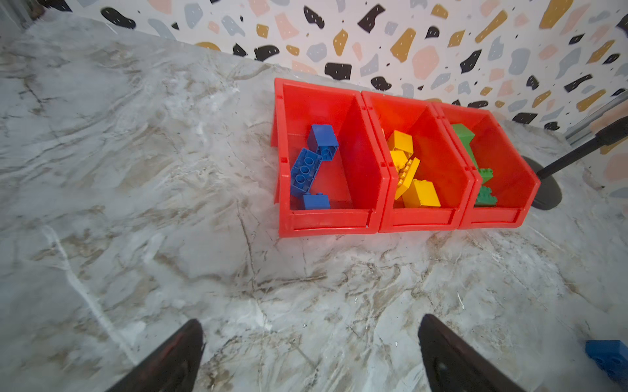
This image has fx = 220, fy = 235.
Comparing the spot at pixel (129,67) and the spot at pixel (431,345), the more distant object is the spot at pixel (129,67).
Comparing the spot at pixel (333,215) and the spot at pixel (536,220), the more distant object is the spot at pixel (536,220).
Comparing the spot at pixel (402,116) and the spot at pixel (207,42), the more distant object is the spot at pixel (207,42).
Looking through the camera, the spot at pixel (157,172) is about 27 centimetres away.
